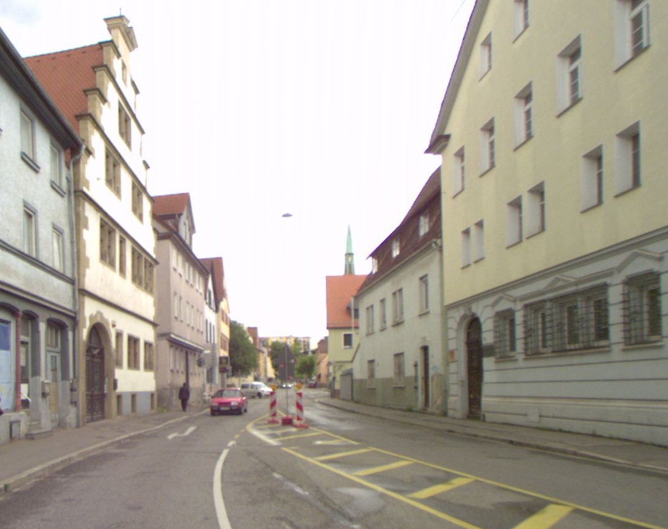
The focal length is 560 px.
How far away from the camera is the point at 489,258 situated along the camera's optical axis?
2235 cm

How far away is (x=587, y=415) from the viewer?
16133 mm

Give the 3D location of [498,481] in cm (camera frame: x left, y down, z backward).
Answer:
(-262, 361, -1001)

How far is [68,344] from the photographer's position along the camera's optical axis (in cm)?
1629

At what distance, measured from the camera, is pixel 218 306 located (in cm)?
5166

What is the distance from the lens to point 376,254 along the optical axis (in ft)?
120

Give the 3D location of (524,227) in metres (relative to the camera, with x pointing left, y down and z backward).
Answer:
(-5.38, -0.92, -20.38)

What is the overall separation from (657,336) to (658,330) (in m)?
0.15

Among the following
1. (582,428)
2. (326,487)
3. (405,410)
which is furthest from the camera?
(405,410)

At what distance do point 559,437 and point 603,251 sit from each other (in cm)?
476

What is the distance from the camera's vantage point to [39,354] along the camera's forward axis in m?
13.8

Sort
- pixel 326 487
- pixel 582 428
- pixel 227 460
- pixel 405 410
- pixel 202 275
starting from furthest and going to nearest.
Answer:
1. pixel 202 275
2. pixel 405 410
3. pixel 582 428
4. pixel 227 460
5. pixel 326 487

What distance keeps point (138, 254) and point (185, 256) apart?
994 centimetres

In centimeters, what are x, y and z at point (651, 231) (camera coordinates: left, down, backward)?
(-630, -47, -1483)

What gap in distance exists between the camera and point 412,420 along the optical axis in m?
22.9

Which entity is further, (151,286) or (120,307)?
(151,286)

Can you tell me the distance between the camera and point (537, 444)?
1499cm

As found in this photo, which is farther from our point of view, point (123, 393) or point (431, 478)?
point (123, 393)

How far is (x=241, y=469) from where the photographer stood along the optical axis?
10365 millimetres

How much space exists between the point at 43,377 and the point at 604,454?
13413 mm

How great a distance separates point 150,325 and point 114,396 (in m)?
6.78

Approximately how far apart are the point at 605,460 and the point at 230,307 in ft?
160
